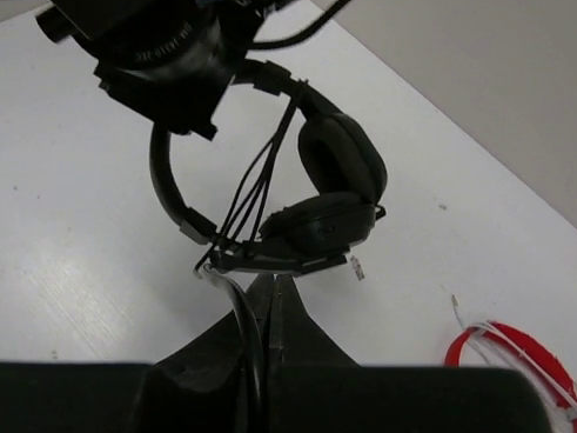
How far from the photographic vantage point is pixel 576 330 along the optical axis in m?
0.59

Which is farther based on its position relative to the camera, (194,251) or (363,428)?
(194,251)

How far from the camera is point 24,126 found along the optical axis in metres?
0.54

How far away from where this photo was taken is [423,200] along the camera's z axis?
630mm

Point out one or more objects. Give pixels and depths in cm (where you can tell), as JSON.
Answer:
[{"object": "cable", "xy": [256, 339]}, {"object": "earcups", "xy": [342, 157], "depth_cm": 36.2}, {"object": "black headphones", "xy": [330, 198], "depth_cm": 34.3}]

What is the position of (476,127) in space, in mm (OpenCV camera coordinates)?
(283, -133, 691)

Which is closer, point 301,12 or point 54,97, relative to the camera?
point 54,97

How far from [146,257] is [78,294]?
0.08 m

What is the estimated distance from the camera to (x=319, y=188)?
403 millimetres

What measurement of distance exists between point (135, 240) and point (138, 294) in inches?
2.42

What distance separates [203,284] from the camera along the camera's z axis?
50.4 centimetres

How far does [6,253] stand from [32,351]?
106 millimetres

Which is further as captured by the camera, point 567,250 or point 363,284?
point 567,250

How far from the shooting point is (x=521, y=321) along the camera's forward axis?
0.58 meters

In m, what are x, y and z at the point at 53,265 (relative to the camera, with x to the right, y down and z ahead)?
(-0.242, 0.050, 0.475)

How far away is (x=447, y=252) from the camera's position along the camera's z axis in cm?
60.1

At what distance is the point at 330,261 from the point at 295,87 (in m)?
0.15

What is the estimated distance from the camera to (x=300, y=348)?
8.4 cm
